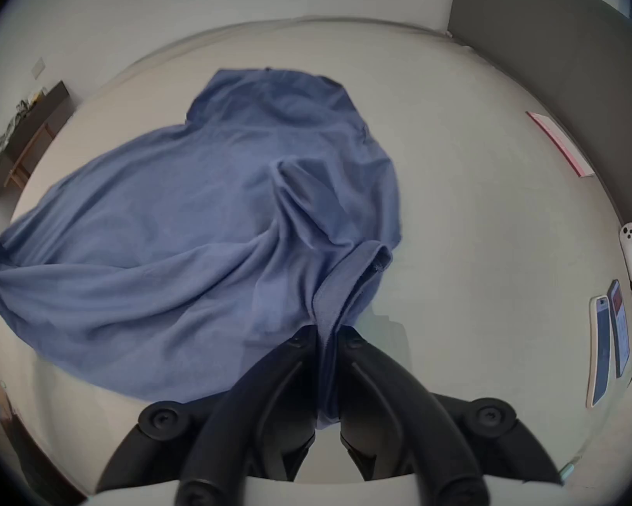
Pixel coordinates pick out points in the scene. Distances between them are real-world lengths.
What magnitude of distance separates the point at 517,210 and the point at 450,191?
0.097 m

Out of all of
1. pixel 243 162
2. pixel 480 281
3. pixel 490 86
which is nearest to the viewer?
pixel 480 281

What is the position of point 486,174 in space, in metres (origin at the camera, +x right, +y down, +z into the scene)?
(0.202, -0.090, 0.199)

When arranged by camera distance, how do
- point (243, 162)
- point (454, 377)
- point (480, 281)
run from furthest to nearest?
point (243, 162)
point (480, 281)
point (454, 377)

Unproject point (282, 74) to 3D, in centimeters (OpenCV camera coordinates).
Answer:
(-4.2, -20.9, 20.2)

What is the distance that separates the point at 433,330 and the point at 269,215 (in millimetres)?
156

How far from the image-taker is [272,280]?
15.5 centimetres

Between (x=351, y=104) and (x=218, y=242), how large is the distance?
0.693 ft

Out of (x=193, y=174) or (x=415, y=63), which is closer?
(x=193, y=174)

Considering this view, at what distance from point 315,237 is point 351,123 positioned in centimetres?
14.1

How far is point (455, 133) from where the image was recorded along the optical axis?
0.746 feet

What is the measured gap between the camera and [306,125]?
0.207 metres

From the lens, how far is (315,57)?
1.090ft

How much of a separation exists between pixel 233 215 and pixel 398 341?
0.534 feet

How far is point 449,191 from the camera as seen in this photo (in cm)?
19.0

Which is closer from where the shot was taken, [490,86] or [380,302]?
[380,302]

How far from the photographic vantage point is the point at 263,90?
20.3 centimetres

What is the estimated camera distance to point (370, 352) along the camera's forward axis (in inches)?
3.31

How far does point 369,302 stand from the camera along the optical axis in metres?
0.154

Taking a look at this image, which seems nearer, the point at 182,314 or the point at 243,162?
the point at 182,314

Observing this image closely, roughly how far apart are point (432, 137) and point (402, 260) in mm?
176

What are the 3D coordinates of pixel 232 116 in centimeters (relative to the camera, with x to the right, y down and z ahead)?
(-9.7, -15.3, 20.8)

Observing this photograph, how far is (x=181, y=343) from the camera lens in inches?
5.53
